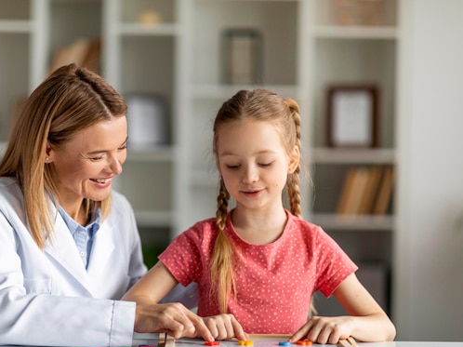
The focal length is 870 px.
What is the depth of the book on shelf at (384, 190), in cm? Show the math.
Edges: (392, 166), (378, 215)
Actual span ≈ 25.5 cm
Apparent span = √((392 - 378)² + (215 - 166)²) = 51 px
Distance = focal length · actual span / apparent span = 870 · 25.5 / 51 = 435.0 cm
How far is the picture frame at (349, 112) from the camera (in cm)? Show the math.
Edges: (352, 84), (352, 147)
Actual span ≈ 32.0 cm
Apparent span = 147 - 84 = 63 px
Distance = focal length · actual span / apparent span = 870 · 32.0 / 63 = 441.9 cm
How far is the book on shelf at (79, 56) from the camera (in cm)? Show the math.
Edges: (52, 58), (100, 58)
Actual span ≈ 24.4 cm
Apparent span = 100 - 52 = 48 px
Distance = focal length · actual span / apparent span = 870 · 24.4 / 48 = 442.2 cm
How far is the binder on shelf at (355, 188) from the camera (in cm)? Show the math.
Edges: (359, 167), (347, 214)
Actual span ≈ 24.6 cm
Apparent span = √((359 - 347)² + (214 - 167)²) = 49 px
Distance = focal length · actual span / apparent span = 870 · 24.6 / 49 = 436.8 cm
